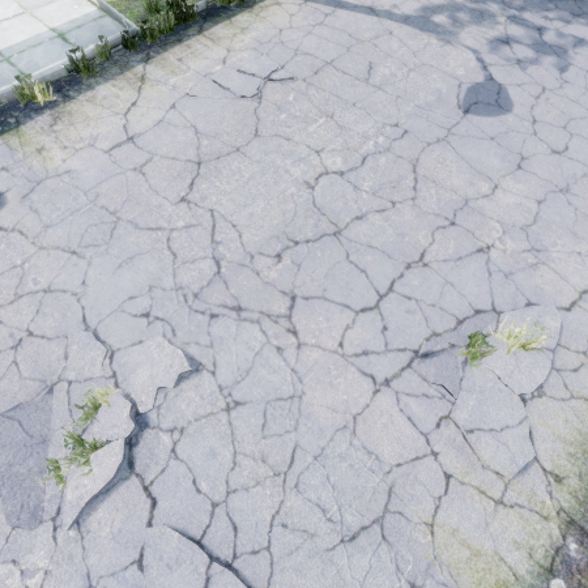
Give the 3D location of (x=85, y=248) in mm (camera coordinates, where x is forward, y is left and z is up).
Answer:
(4839, 2540, 552)

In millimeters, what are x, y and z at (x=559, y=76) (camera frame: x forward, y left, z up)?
(7513, -4576, 3802)

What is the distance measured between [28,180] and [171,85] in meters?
2.69

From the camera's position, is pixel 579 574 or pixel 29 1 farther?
pixel 29 1

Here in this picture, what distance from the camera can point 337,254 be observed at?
524cm

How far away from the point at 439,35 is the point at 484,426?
700 cm

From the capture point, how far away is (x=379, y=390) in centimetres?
451

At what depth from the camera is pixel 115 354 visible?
431cm

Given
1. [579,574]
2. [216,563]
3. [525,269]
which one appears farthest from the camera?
[525,269]

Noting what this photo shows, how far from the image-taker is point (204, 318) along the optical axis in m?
4.63

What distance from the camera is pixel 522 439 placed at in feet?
14.4

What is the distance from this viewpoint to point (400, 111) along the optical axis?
21.8 feet

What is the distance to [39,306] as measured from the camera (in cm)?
444

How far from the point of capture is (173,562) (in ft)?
11.6

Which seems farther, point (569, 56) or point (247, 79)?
point (569, 56)

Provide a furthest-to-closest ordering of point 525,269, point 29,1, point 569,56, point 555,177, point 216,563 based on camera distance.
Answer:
1. point 569,56
2. point 29,1
3. point 555,177
4. point 525,269
5. point 216,563

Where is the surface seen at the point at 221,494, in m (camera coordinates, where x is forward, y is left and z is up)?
(3.87, 0.68, -1.82)

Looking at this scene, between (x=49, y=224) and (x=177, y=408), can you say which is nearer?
(x=177, y=408)

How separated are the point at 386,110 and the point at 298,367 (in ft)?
14.7

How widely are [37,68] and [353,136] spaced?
5.19 m

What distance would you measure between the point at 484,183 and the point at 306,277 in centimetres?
306

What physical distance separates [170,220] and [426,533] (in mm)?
4295

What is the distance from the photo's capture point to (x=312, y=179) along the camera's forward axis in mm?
5767
